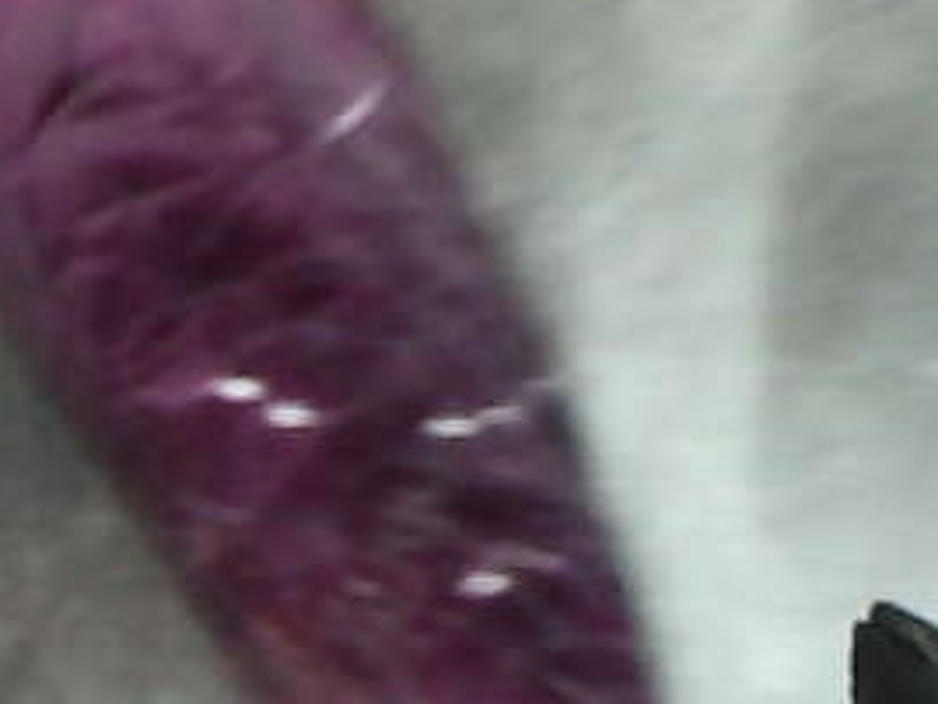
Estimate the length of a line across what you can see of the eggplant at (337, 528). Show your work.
Real span: about 3.3 cm
Edges: (197, 598), (564, 415)
Span in the image = sqrt((564 - 197)^2 + (598 - 415)^2) = 410 px
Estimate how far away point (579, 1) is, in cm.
15.9
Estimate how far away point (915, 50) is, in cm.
16.8
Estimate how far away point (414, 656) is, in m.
0.122
